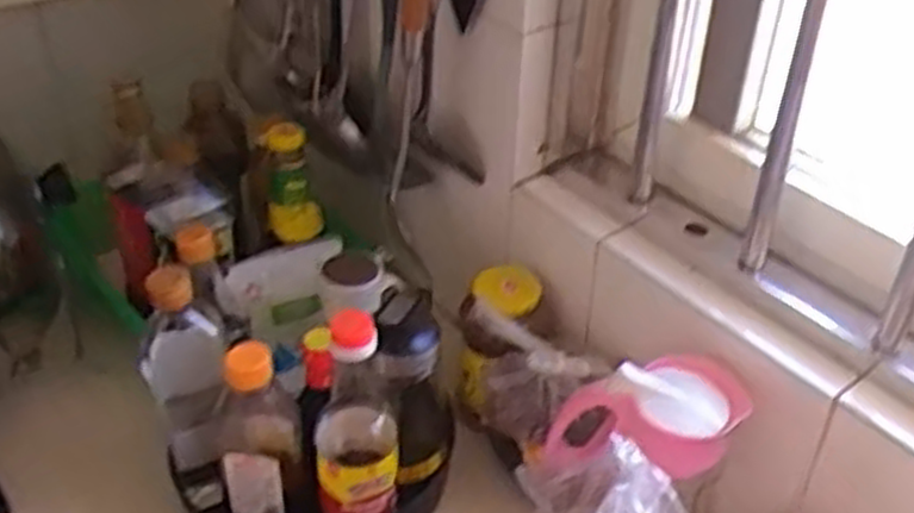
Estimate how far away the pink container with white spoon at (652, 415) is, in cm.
77.0
